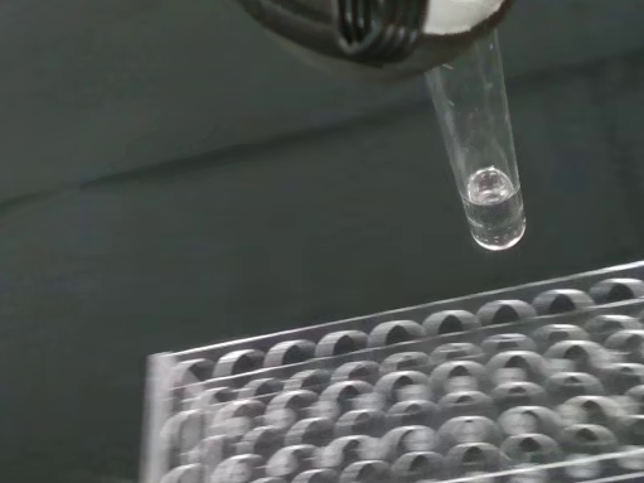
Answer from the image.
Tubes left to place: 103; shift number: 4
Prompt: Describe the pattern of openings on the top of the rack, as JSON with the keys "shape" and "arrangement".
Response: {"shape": "round", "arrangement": "rows"}

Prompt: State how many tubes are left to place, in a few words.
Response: 103 tubes

Prompt: Give the depth of the spot at pixel 395,254 relative to the camera. [m] Number only.
Response: 0.447

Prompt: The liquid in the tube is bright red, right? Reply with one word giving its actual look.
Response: Clear

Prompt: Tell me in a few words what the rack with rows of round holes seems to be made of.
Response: Clear plastic or acrylic

